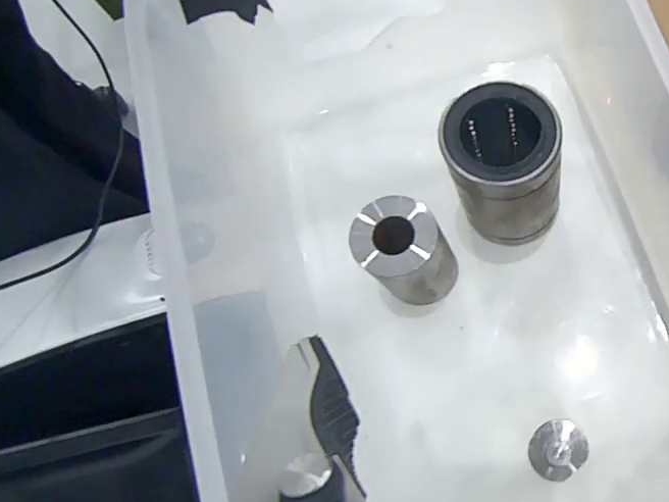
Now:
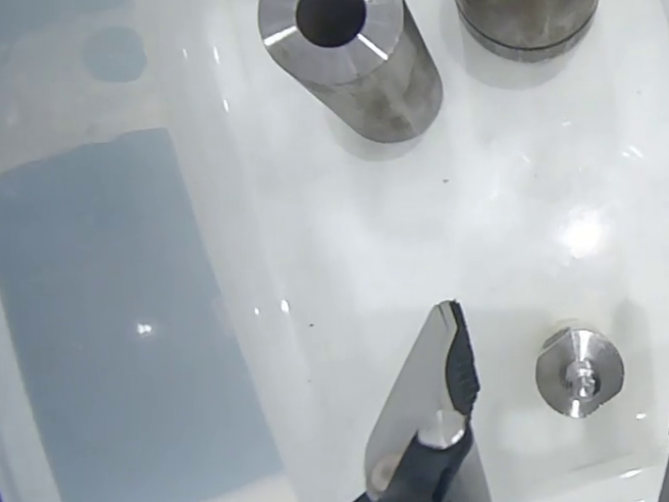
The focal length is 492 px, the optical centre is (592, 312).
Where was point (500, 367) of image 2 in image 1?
[503, 461]
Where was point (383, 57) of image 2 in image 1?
[425, 258]
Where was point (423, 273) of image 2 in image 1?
[447, 392]
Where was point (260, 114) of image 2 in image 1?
[333, 292]
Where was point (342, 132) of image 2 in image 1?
[389, 300]
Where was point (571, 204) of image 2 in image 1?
[550, 337]
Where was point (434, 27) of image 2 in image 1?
[453, 229]
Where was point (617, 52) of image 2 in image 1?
[575, 233]
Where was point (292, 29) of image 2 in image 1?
[369, 246]
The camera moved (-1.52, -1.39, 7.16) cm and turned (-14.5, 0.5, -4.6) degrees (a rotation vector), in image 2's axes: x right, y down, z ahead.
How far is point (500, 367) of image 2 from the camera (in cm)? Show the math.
In image 1: (503, 461)
Lens distortion: small
Corrected for the turn = (503, 461) rotated by (14.5, -0.5, 4.6) degrees = (496, 325)
Disparity in y = 325 − 367 = -42 px
Pixels from centre = 325 − 312 = 13 px
Depth = (focal length × move down − pixels from centre × move ahead) ÷ disparity = (492 × (-1.39) − 13 × 7.16) ÷ (-42) = (-683.88 − 93.08) ÷ (-42) = -776.96 ÷ (-42) = 18.5 cm
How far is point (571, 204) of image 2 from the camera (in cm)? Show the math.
In image 1: (550, 337)
Lens distortion: small
Corrected for the turn = (550, 337) rotated by (14.5, -0.5, 4.6) degrees = (548, 207)
Disparity in x = 548 − 571 = -23 px
Pixels from centre = 548 − 592 = -44 px
Depth = (focal length × move right − pixels from centre × move ahead) ÷ disparity = (492 × (-1.52) − (-44) × 7.16) ÷ (-23) = (-747.84 − (-315.04)) ÷ (-23) = -432.8 ÷ (-23) = 18.8 cm
